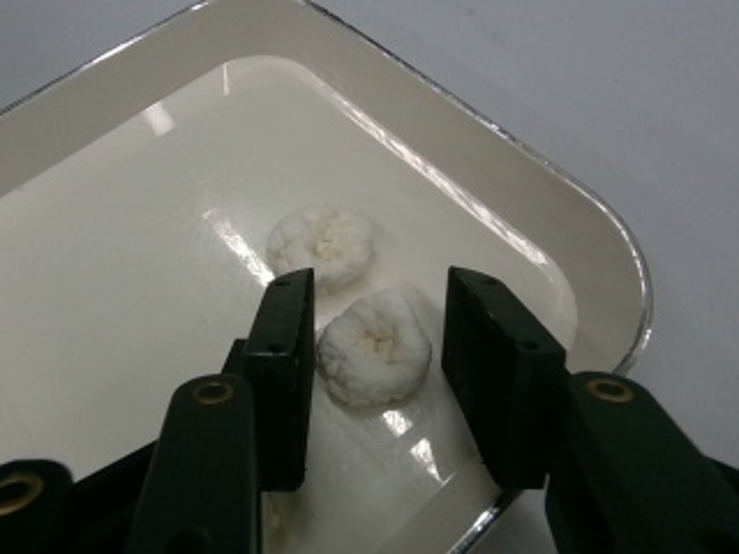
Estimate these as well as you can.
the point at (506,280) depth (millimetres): 121
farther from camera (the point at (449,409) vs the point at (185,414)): point at (449,409)
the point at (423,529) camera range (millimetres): 92
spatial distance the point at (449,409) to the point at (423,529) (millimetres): 24
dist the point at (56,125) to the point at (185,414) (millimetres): 117
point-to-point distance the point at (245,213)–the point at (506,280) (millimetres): 68
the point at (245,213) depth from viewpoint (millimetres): 131
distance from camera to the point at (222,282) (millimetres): 121
